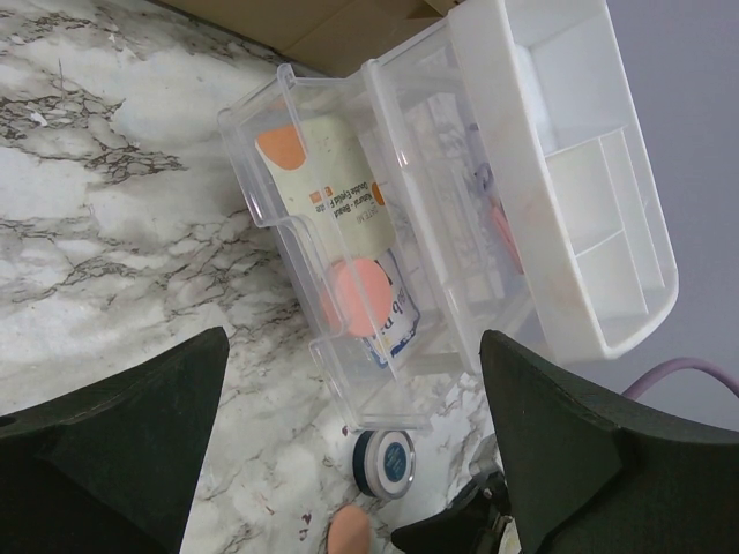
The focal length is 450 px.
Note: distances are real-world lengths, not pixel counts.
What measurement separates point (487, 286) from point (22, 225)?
0.932ft

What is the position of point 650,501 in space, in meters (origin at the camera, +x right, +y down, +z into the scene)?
(0.037, 0.029, 0.060)

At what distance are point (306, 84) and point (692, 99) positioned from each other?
59.8 cm

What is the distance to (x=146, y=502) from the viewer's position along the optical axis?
96mm

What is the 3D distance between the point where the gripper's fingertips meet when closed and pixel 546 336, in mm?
174

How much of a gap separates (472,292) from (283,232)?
13.6cm

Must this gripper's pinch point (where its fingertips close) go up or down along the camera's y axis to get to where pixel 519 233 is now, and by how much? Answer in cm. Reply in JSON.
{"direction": "up", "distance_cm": 4.8}

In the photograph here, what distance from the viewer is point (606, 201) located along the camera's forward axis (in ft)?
0.952

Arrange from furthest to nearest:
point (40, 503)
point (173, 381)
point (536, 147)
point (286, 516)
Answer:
point (286, 516), point (536, 147), point (173, 381), point (40, 503)

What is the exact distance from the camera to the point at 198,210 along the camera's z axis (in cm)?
33.4

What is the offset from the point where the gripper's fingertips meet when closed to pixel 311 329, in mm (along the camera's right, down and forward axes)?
(-48, 22, 249)

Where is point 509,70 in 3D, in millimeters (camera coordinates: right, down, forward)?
(75, -117, 247)

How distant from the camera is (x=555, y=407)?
8.8cm

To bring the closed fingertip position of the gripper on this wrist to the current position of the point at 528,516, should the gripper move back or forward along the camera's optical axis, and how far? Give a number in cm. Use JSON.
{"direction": "back", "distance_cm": 4.4}

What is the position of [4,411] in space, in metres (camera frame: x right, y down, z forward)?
(-0.184, 0.064, 0.223)

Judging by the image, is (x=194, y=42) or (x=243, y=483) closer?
(x=243, y=483)

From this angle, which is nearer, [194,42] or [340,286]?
[340,286]

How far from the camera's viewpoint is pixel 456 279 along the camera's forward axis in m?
0.316

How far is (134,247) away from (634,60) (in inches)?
27.59

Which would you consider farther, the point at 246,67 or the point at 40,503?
the point at 246,67

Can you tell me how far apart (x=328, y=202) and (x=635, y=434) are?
27.7 centimetres

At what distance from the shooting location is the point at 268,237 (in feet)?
1.255

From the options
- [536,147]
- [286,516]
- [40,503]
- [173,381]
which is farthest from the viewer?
[286,516]

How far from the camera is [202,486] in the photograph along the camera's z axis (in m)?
0.295

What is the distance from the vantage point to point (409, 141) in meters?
0.302

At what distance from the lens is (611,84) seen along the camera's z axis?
1.171 ft

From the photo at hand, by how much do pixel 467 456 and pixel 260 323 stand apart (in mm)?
348
